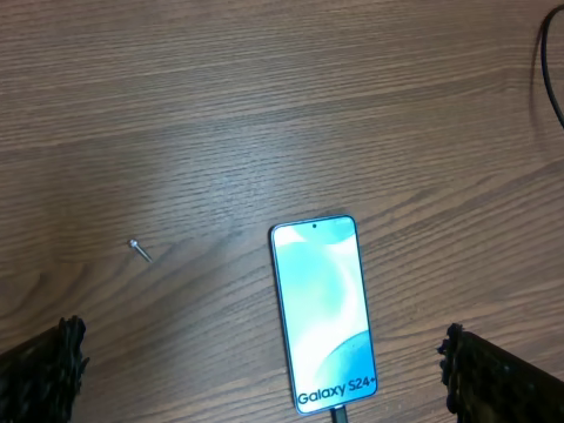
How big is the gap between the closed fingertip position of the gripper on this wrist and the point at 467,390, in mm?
49

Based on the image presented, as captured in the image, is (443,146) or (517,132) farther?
(517,132)

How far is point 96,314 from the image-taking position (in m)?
0.28

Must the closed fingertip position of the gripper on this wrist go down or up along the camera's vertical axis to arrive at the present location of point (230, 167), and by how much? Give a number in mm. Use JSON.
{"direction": "up", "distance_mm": 70}

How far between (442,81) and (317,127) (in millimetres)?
137

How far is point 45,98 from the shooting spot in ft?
0.89

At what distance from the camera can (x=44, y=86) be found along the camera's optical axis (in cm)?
27.2

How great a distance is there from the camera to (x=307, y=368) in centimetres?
31.3

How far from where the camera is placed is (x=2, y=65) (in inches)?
10.41

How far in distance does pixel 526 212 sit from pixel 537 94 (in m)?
0.12

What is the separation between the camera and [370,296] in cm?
34.1

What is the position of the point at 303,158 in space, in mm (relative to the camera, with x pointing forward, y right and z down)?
(327, 18, -46)

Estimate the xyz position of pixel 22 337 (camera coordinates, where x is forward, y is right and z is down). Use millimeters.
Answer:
(263, -185, 90)

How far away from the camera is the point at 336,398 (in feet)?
1.05

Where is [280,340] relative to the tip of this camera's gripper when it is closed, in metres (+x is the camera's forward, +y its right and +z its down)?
(0.221, 0.003, 0.073)

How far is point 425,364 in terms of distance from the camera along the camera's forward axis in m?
0.35

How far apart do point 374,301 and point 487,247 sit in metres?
0.13

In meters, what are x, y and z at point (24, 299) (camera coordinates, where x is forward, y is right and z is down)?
(0.264, -0.185, 0.063)

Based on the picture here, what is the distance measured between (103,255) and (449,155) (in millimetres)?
317

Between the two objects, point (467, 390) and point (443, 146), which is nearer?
point (467, 390)

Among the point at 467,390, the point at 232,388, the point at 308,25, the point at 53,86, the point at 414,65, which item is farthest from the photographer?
the point at 414,65

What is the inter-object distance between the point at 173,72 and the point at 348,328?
0.831 feet

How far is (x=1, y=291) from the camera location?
260 mm

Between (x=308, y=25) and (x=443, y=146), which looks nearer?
(x=308, y=25)

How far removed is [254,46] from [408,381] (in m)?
0.32

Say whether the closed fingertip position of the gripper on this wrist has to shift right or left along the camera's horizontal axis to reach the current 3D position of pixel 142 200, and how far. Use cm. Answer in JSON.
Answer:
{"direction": "left", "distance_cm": 10.2}

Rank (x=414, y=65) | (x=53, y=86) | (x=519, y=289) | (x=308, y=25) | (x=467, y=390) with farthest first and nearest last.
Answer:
(x=519, y=289) → (x=414, y=65) → (x=308, y=25) → (x=53, y=86) → (x=467, y=390)
